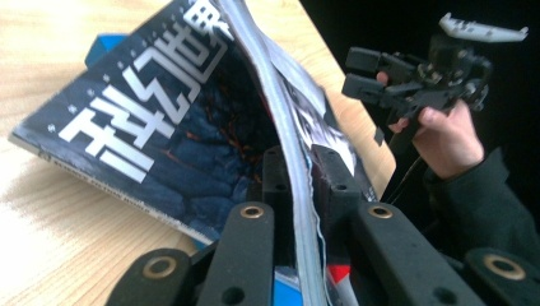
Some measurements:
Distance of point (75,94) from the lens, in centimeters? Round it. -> About 13 centimeters
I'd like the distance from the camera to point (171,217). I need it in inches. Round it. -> About 6 inches
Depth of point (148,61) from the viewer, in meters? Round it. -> About 0.17 meters
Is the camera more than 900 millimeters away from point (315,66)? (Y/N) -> N
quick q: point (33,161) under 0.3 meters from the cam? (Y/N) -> Y
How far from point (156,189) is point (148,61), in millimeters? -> About 82 millimeters
